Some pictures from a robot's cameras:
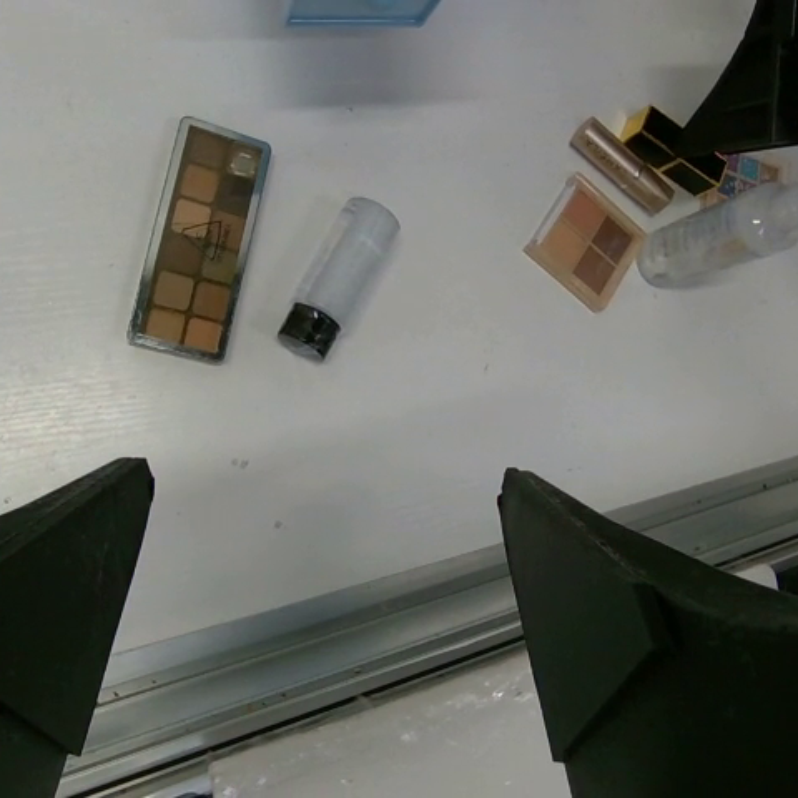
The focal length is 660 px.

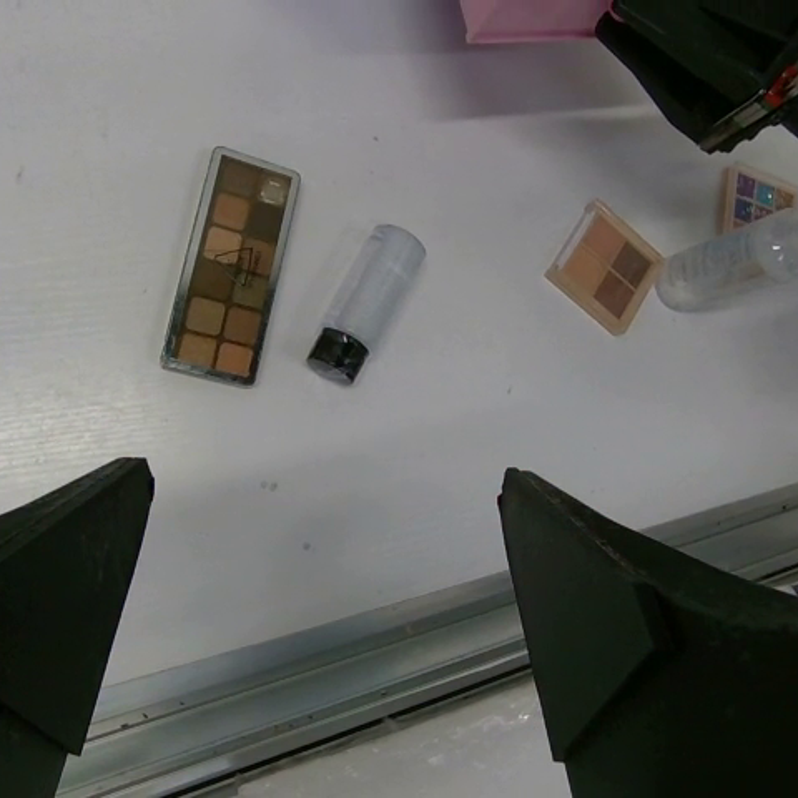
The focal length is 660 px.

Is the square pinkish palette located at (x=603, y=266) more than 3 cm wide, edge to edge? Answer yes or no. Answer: Yes.
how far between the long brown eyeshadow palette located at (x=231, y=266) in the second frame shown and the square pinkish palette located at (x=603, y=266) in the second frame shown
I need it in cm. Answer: The distance is about 25.1 cm.
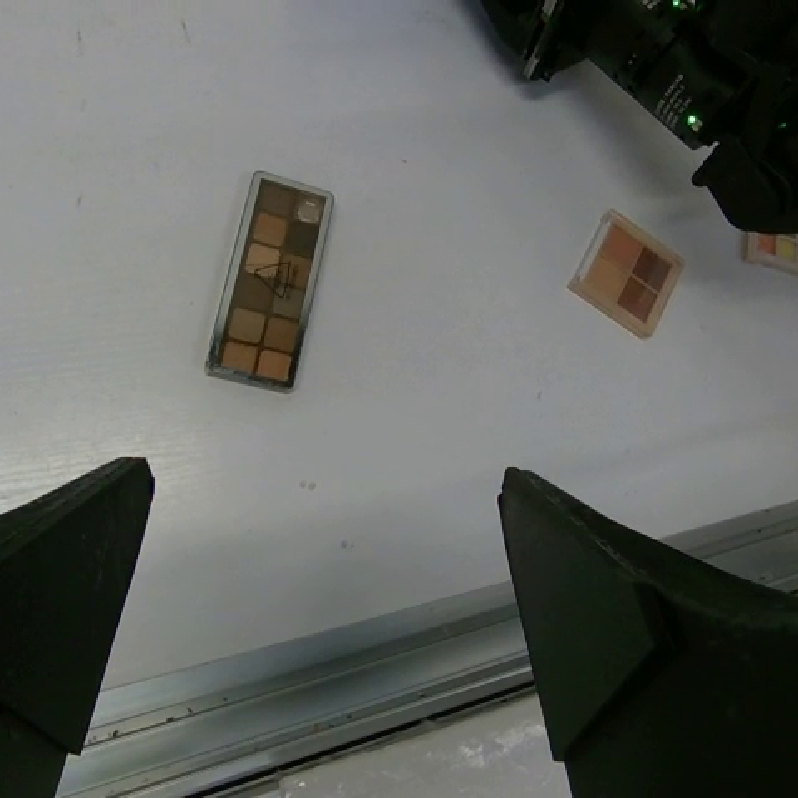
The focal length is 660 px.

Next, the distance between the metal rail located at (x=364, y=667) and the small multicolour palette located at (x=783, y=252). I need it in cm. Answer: Approximately 43.6 cm.
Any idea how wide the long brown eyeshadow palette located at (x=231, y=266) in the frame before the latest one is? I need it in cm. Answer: I'd estimate 5.1 cm.
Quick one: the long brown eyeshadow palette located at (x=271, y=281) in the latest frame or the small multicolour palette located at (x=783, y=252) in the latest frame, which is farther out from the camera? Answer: The small multicolour palette is farther.
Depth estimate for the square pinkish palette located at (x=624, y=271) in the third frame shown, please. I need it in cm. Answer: Its depth is about 45.4 cm.
